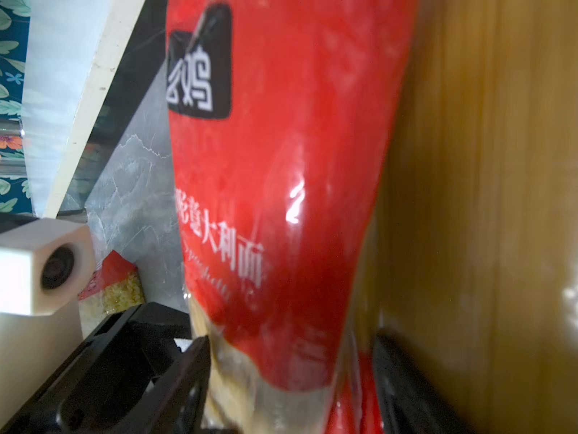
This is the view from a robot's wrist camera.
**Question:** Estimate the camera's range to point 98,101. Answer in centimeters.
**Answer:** 20.1 centimeters

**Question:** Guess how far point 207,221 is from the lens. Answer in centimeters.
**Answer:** 8.8 centimeters

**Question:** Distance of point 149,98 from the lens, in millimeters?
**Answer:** 258 millimeters

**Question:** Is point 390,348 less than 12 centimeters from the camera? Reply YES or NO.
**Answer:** YES

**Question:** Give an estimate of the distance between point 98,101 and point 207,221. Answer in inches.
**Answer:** 7.8 inches

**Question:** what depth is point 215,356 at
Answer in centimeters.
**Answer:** 9.5 centimeters

